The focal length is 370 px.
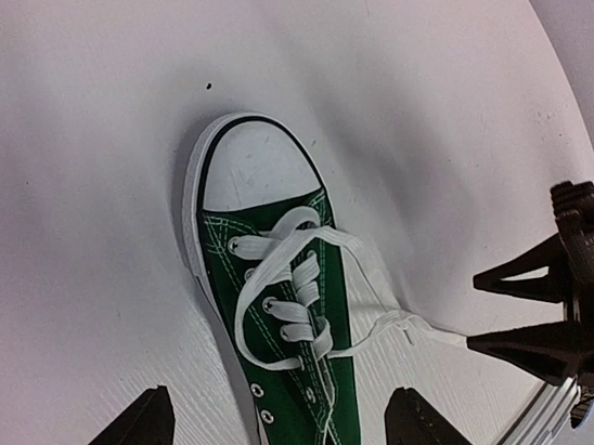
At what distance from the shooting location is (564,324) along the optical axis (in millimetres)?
181

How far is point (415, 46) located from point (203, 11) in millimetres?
194

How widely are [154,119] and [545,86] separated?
48.9cm

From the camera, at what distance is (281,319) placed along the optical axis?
187 millimetres

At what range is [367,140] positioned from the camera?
274 mm

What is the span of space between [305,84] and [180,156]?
0.345 ft

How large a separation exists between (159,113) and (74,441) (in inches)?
8.62

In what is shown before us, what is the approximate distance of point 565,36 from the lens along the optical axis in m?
0.421

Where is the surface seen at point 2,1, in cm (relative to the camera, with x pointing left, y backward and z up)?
(20.8, -17.0, 15.8)

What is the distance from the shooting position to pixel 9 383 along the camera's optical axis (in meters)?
0.163

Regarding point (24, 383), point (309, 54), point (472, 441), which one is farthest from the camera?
point (472, 441)

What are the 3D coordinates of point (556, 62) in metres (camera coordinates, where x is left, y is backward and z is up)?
(-0.402, -0.435, 0.244)

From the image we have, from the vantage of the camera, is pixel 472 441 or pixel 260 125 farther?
pixel 472 441

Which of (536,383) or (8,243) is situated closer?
(8,243)

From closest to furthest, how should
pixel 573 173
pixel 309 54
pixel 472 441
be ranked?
pixel 309 54 → pixel 472 441 → pixel 573 173

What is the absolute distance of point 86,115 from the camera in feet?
0.642

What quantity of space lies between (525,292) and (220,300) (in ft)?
0.726

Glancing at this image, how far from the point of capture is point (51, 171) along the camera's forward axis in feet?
0.610

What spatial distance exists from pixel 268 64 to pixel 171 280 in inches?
6.37

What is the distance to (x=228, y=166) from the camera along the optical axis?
7.33 inches

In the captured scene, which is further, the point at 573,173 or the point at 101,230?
the point at 573,173

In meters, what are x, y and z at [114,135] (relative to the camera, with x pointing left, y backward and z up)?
(0.111, -0.203, 0.053)

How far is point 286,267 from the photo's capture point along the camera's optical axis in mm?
187
